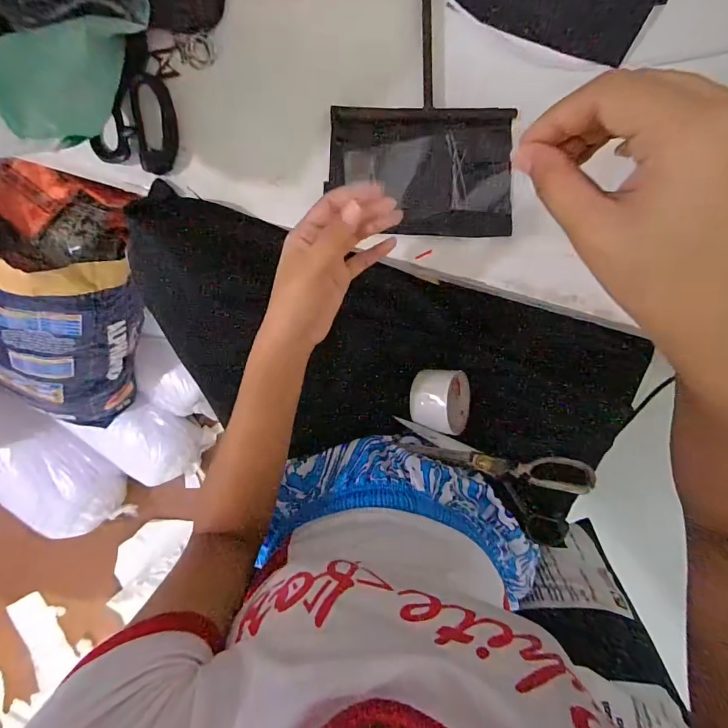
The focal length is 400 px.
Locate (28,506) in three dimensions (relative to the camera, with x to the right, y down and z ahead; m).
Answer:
(-0.986, 0.421, 1.176)

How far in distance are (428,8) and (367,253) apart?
10.66 inches

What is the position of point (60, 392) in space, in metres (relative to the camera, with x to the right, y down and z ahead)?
(-0.699, 0.065, 0.920)

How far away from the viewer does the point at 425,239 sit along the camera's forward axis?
17.70 inches

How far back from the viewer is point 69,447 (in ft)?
3.756

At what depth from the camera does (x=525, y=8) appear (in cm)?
39.8

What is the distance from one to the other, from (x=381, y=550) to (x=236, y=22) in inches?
21.22

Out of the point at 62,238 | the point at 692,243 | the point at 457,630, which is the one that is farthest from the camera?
the point at 62,238

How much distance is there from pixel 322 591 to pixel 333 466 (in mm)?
196

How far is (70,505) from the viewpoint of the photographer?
3.886 ft

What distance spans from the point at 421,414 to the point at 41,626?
1.716m

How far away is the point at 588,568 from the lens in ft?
1.788

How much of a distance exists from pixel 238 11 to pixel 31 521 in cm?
141.3

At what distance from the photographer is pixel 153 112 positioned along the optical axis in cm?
40.7

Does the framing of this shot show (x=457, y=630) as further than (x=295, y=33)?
No

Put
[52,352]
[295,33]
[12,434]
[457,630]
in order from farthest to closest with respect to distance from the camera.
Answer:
[12,434]
[52,352]
[295,33]
[457,630]

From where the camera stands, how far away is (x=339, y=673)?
0.629 ft

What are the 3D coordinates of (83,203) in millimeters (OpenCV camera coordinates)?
(-501, -286, 715)

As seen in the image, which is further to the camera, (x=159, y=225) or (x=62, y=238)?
(x=62, y=238)

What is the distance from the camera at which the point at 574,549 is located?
0.559m

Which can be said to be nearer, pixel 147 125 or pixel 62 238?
pixel 147 125

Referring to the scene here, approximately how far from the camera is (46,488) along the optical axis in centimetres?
115.9

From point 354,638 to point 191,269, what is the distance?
384 mm
